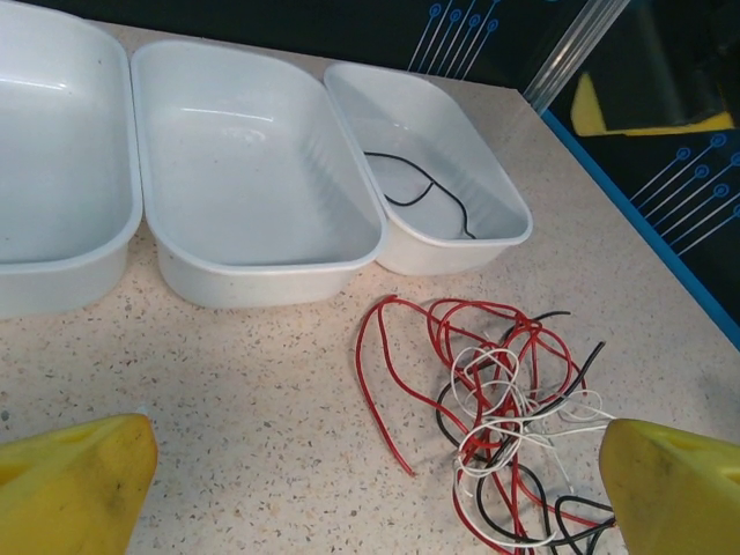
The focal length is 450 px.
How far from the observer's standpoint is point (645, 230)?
2.229 ft

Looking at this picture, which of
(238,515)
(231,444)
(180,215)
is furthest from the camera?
(180,215)

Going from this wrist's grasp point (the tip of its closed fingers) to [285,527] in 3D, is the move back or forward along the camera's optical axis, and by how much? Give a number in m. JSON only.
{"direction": "forward", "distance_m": 0.157}

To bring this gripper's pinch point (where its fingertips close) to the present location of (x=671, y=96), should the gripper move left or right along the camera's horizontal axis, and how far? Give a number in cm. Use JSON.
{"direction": "right", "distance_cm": 13.6}

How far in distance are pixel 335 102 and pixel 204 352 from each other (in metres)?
0.252

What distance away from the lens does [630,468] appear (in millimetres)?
83

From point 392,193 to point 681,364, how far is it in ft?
1.198

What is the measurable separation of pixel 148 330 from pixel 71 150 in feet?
0.548

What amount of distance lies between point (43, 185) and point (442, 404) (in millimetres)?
329

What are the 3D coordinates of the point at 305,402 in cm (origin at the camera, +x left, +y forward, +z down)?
(4.2, 29.8, 8.3)

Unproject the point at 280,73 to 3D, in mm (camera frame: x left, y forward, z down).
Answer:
(84, 420, -191)

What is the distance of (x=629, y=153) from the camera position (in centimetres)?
70.0

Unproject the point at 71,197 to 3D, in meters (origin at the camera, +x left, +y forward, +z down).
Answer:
(0.214, 0.318, -0.057)

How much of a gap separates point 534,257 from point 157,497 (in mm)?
419

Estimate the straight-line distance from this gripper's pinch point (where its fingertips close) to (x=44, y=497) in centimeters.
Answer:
5.6

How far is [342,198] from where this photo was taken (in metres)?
0.384

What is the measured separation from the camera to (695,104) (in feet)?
0.658

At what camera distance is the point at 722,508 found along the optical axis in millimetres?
62

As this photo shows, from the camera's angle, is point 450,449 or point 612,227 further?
point 612,227

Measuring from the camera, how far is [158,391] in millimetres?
267

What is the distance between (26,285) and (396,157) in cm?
36.9

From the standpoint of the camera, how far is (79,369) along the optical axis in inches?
10.14

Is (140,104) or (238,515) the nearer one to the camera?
(238,515)

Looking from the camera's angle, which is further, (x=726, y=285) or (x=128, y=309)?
(x=726, y=285)

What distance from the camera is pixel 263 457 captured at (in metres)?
0.268

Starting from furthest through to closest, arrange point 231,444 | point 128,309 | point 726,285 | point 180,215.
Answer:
point 726,285, point 180,215, point 128,309, point 231,444

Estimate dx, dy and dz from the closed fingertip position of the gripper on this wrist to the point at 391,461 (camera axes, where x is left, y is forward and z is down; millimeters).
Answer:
(-13, 204, 88)
